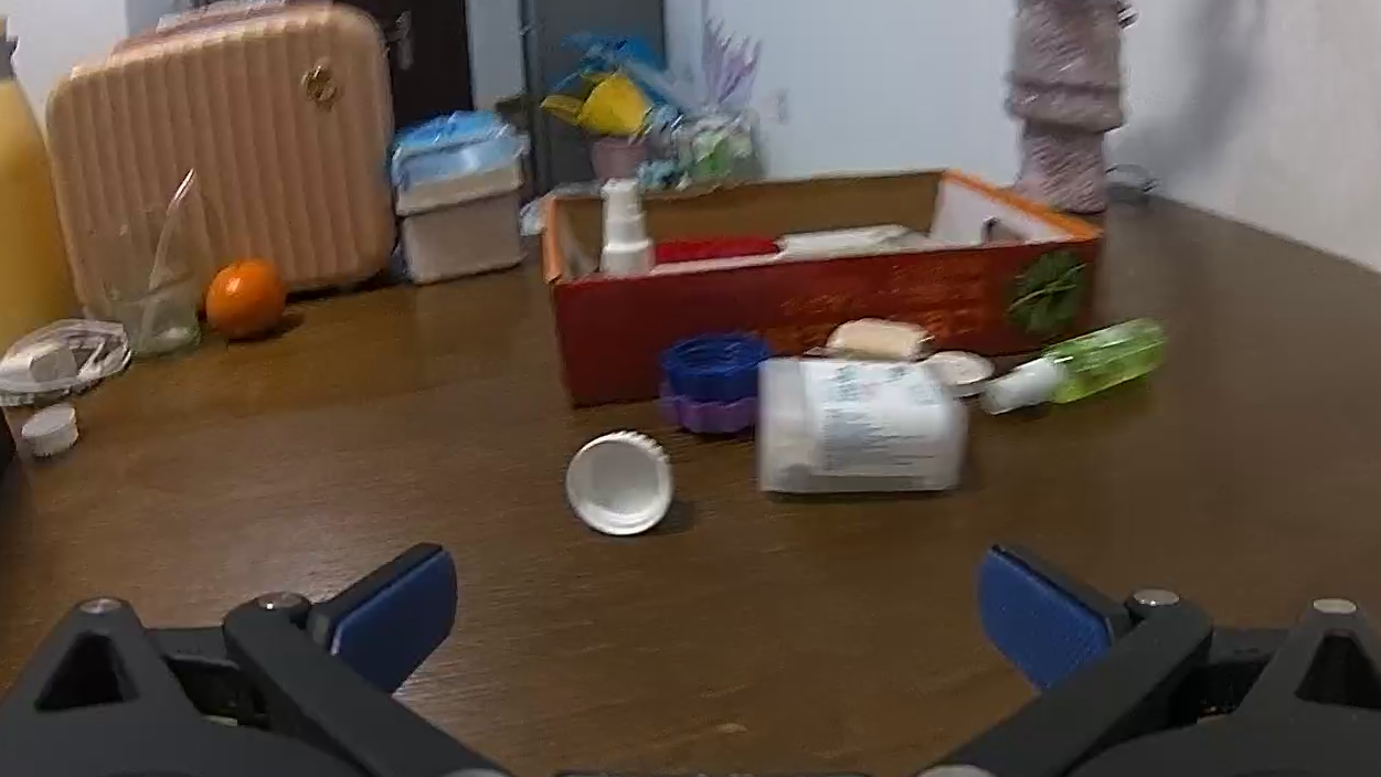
**Question:** which direction in depth does the white cap seen at 619,481 travel to get to the white spray bottle seen at 625,231: farther from the camera or closer to it?
**Answer:** Farther

**Question:** Is the width of the white cap seen at 619,481 shorter than 9 cm?
**Answer:** Yep

**Question:** To reach the red cardboard box seen at 824,286 in this image, which way should the white cap seen at 619,481 go vertically?
**Answer:** Up

**Question:** The green bottle seen at 1100,358: which way does the white cap seen at 619,481 have to move to get there, right or left?
**Answer:** Right

**Question:** which way does the pink suitcase seen at 227,142 need to move to get to the white spray bottle seen at 625,231? left or right?
**Answer:** Right

**Question:** To get the white cap seen at 619,481 to the green bottle seen at 1100,358, which way does it have to go in the frame: down or up?
**Answer:** Up

